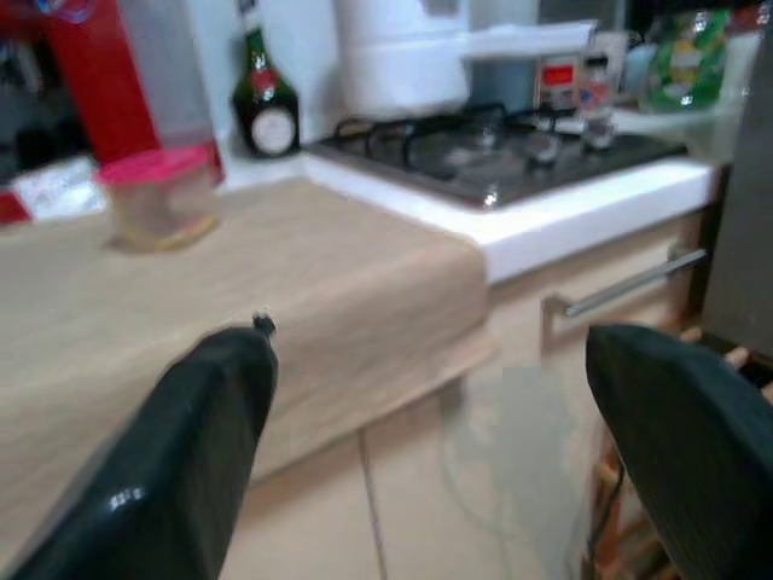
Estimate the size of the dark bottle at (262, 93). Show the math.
Real size ≈ 16.3 cm
Edge pixels: (246, 37), (281, 155)
Size in the image = √((281 − 246)² + (155 − 37)²) = 123 px
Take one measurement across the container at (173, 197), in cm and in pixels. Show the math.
Real size ≈ 8.5 cm
Edge pixels: (111, 209), (213, 190)
Size in the image = √((213 − 111)² + (209 − 190)²) = 104 px
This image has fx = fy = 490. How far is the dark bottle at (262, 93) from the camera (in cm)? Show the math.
Distance = focal length × real size / size in the image = 490 × 16.3 / 123 = 64.9 cm
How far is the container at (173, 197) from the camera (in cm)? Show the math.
Distance = focal length × real size / size in the image = 490 × 8.5 / 104 = 40.0 cm
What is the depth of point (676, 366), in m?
0.073
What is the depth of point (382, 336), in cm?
32.7
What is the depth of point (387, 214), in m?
0.435
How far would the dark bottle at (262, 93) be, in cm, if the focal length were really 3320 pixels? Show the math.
Distance = focal length × real size / size in the image = 3320 × 16.3 / 123 = 440.0 cm
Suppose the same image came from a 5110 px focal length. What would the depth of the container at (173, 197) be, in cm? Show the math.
Distance = focal length × real size / size in the image = 5110 × 8.5 / 104 = 417.6 cm
